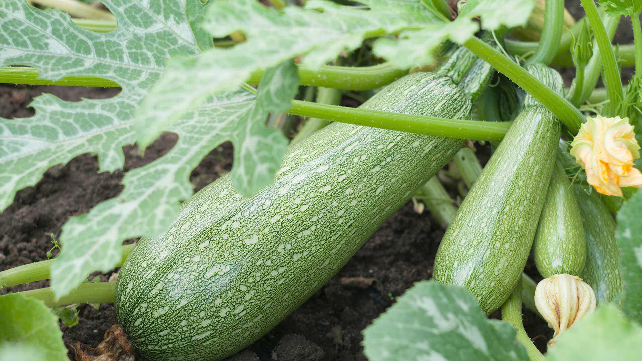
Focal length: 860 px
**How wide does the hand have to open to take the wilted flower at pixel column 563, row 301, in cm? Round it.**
~3 cm.

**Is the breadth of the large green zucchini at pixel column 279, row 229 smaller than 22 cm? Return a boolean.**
True

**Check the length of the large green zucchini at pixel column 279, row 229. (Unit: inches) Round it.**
~11 in.

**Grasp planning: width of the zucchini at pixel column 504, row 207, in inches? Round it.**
~2 in.

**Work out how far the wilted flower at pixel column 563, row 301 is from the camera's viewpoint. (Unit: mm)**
~510 mm.

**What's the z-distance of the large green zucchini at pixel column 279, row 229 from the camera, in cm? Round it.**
~52 cm.

